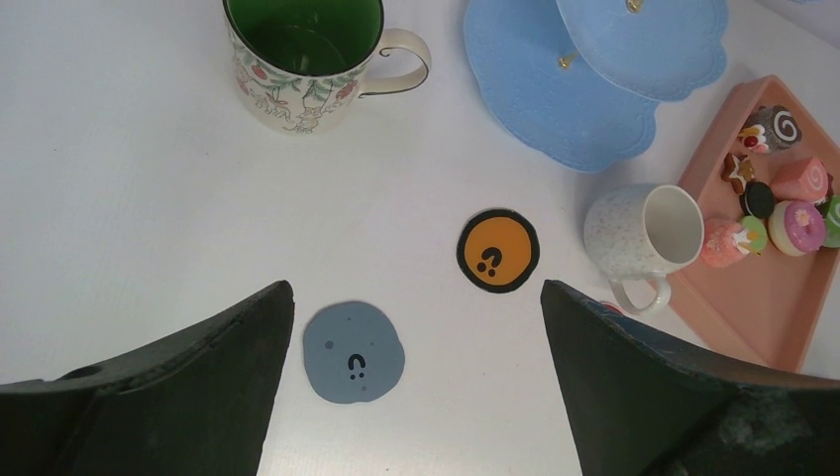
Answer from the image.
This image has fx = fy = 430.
Pushing the green mug at (x=302, y=59) in a straight line until it touches the cream mug at (x=644, y=233): which way does the green mug at (x=302, y=59) travel in the camera's view, left or right?
a. right
b. left
a
If the image were mirrored left-to-right, which side would the green mug at (x=302, y=59) be on relative to the cream mug at (x=644, y=233), left or right?
a. left
b. right
b
